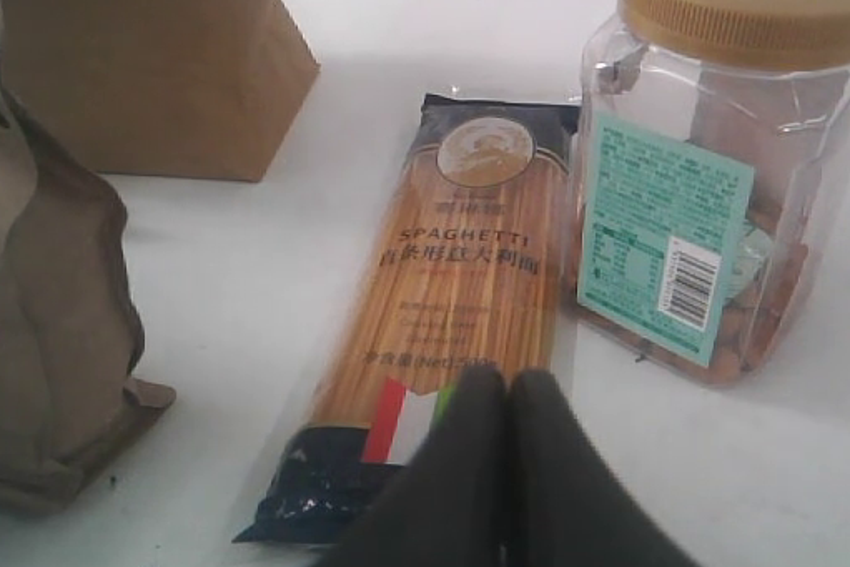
1. How much lateral travel brings the tool tip in line with the spaghetti packet @ x=451, y=331, in m?
It comes to 0.020 m left.
2. How far does the hand need to go straight ahead to be even with the spaghetti packet @ x=451, y=331, in m?
Approximately 0.190 m.
